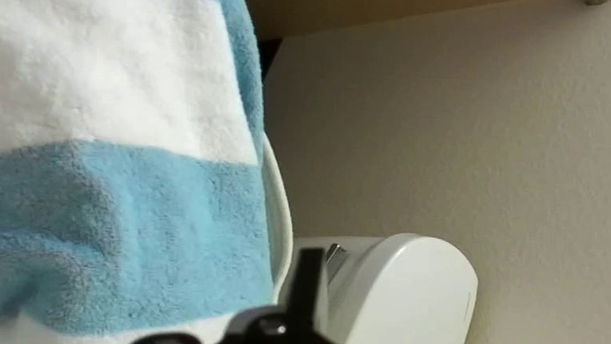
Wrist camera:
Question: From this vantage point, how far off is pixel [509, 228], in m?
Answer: 0.739

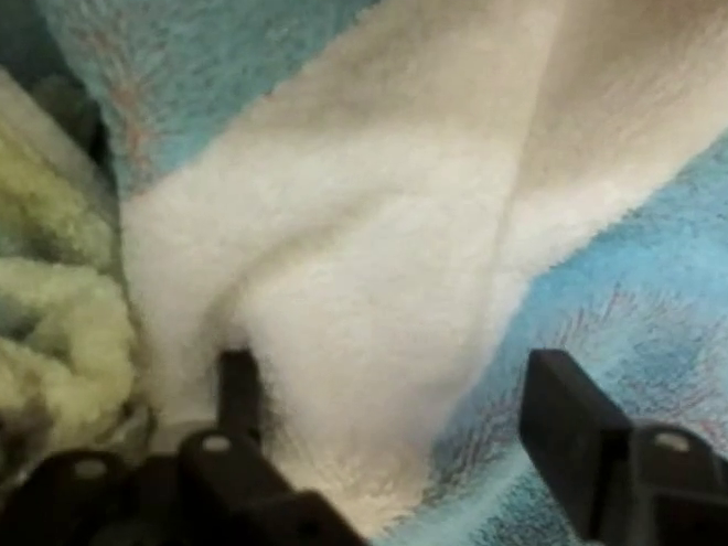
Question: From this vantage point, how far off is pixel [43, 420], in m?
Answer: 0.120

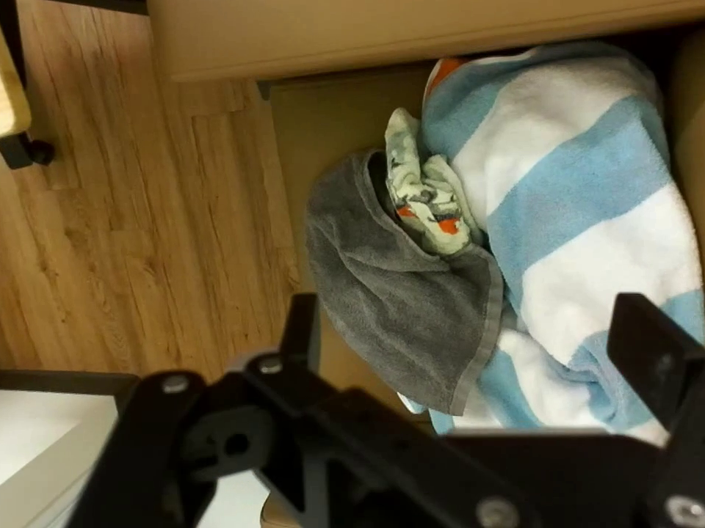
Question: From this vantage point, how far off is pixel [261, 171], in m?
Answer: 1.335

